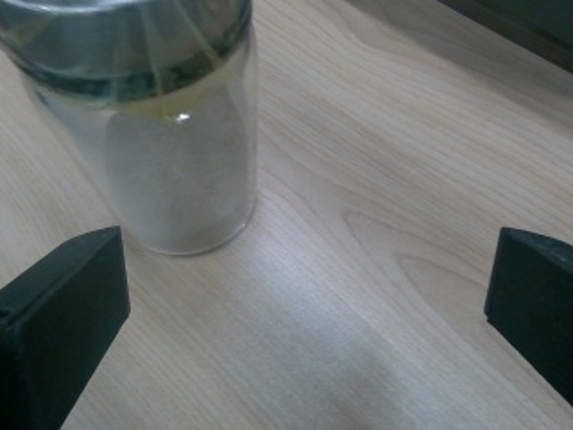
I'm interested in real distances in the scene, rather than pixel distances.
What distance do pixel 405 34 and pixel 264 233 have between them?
5.68 inches

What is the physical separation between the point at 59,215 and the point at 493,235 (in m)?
0.180

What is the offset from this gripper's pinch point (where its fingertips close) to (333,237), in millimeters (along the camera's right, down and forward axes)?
(15, 3, 47)

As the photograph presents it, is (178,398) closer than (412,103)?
Yes

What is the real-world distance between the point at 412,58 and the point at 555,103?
0.074m

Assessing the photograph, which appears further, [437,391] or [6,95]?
[6,95]

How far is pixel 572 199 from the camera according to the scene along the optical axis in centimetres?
17.4

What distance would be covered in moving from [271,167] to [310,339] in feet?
0.248

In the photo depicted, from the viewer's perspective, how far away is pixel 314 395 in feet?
0.435

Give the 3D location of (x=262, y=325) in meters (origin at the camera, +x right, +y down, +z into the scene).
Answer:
(-0.009, 0.040, 0.142)

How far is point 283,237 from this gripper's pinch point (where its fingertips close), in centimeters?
4.6

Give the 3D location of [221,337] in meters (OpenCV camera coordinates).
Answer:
(-0.024, 0.044, 0.139)

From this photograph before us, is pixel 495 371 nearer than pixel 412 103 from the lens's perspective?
Yes

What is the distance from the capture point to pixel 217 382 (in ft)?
0.434

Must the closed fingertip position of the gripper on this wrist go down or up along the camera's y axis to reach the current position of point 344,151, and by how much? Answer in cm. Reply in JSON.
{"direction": "up", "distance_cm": 3.6}

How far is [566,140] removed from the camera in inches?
7.45

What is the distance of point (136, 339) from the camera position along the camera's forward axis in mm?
137

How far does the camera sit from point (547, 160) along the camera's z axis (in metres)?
0.184

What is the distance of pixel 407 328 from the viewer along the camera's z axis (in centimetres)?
14.5

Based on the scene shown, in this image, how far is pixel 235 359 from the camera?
0.136 meters

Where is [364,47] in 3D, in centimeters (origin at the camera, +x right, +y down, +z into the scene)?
(4.2, -9.1, 21.2)

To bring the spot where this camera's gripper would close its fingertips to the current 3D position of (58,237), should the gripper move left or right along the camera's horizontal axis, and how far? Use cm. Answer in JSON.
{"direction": "left", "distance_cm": 9.7}

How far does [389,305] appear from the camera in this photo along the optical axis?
0.487 feet

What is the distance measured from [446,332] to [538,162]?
0.315ft
